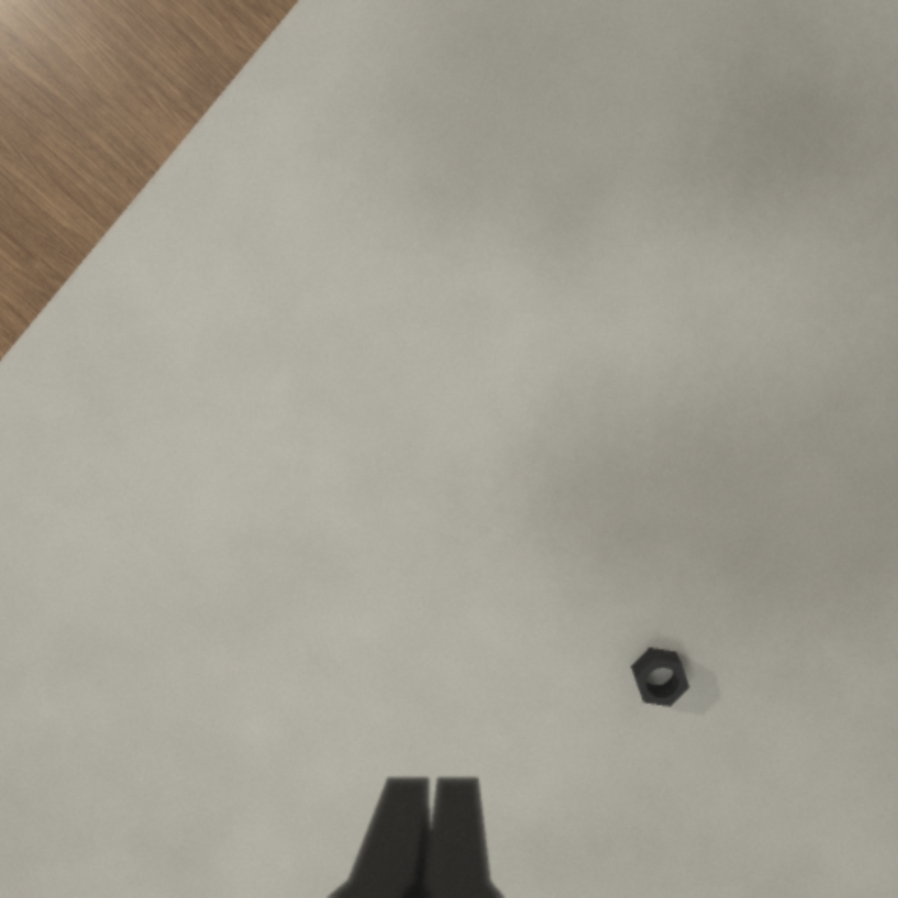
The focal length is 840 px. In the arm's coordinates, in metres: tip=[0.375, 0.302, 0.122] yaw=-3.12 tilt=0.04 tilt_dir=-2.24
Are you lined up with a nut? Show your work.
Nut: at (666, 689)
Where the gripper would land: (463, 497)
Gap right in the image ≈ 0.068 m
Gap up in the image ≈ -0.065 m
Image right, in the arm's axes = (cos(yaw), sin(yaw)) = (cos(-3.12), sin(-3.12)) = (-1.000, -0.022)
Image up, in the arm's axes = (-sin(yaw), cos(yaw)) = (0.022, -1.000)
Move = gap right × image right + gap up × image up = 0.068 × (-1.000, -0.022) + (-0.065) × (0.022, -1.000) = (-0.069, 0.064) m
New position = tip + move = (0.375, 0.302) + (-0.069, 0.064) = (0.306, 0.366) m
Distance to move = √((-0.069)² + 0.064²) = 0.094 m
Lined up (within 0.02 m)? 0.094 ≥ 0.02, so no
